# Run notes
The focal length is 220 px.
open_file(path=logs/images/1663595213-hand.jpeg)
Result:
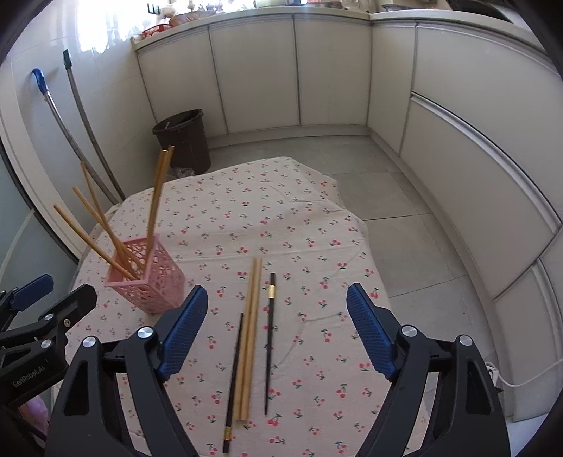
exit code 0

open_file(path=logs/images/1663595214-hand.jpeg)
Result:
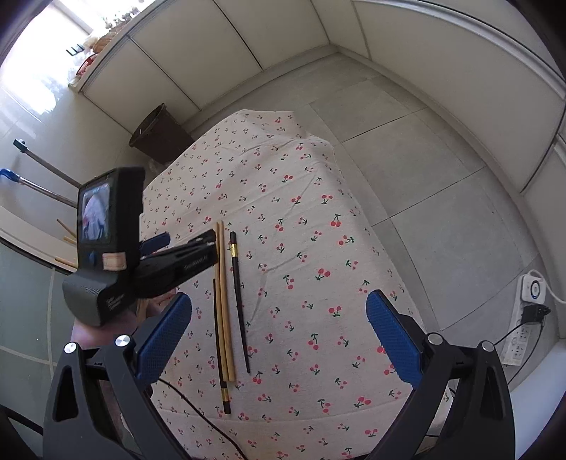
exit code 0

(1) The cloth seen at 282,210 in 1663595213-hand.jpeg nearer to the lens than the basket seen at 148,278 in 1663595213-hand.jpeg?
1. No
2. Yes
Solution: 1
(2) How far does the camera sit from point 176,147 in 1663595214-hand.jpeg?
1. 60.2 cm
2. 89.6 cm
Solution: 2
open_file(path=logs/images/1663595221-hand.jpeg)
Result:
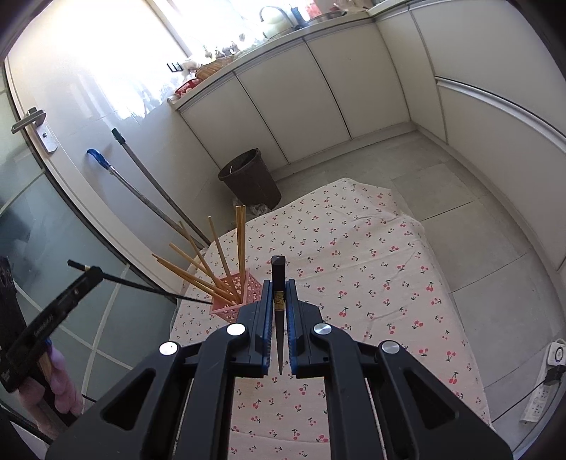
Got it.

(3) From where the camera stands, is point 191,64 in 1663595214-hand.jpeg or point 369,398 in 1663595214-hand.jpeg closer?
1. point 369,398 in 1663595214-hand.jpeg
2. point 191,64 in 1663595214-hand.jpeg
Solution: 1
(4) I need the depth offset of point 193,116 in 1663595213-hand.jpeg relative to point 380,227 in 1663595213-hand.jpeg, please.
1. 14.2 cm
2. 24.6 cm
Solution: 2
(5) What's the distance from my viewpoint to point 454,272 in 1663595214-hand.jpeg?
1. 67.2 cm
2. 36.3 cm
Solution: 2
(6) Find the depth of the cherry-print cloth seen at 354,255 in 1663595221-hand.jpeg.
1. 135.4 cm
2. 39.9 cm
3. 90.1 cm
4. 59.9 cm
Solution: 2
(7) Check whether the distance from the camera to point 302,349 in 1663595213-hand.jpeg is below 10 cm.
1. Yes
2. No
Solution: 2
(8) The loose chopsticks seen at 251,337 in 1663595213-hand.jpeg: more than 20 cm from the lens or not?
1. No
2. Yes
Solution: 2
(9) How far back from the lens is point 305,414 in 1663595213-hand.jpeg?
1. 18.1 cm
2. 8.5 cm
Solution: 1
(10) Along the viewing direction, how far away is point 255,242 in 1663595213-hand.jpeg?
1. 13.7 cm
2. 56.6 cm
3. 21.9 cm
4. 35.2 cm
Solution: 4
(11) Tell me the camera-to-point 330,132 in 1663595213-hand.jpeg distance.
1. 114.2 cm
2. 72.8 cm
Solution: 1
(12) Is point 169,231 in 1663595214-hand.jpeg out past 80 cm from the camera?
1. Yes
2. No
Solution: 2
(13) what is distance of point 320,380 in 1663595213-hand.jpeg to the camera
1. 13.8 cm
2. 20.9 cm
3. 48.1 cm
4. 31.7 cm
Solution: 2
